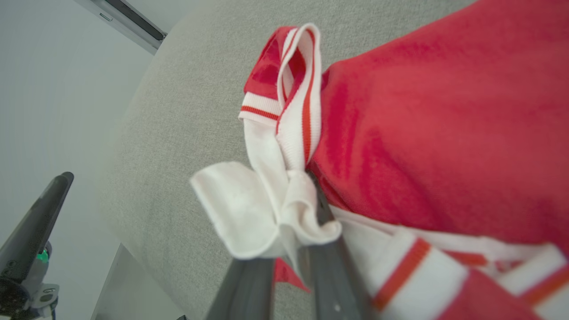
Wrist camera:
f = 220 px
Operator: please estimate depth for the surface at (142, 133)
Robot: 13.5 inches
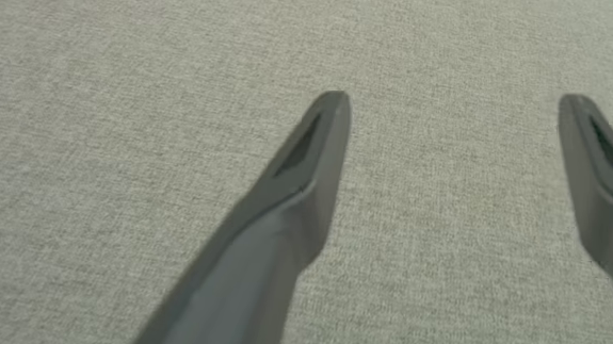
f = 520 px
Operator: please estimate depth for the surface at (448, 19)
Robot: 12.3 inches
